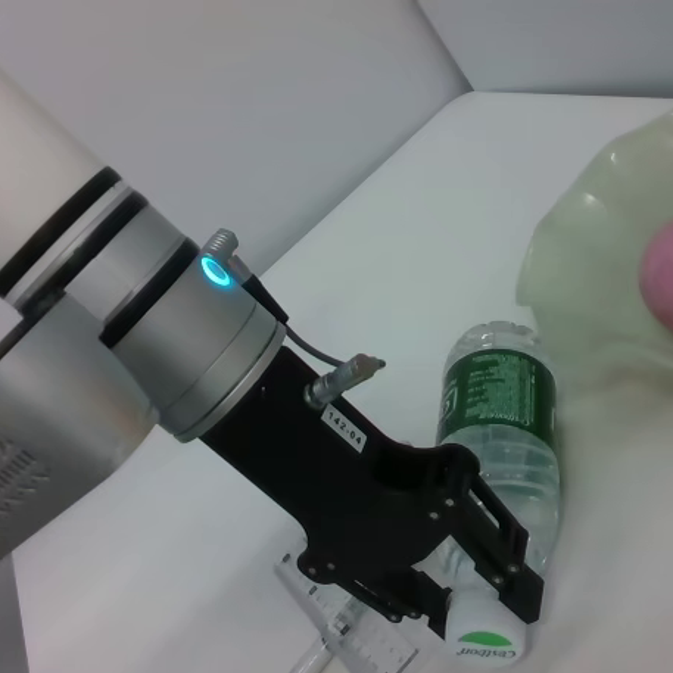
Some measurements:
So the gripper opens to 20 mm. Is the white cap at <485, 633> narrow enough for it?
No.
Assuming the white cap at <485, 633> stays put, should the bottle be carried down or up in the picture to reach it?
down
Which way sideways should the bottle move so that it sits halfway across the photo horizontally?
left
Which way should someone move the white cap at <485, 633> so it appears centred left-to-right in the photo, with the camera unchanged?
left
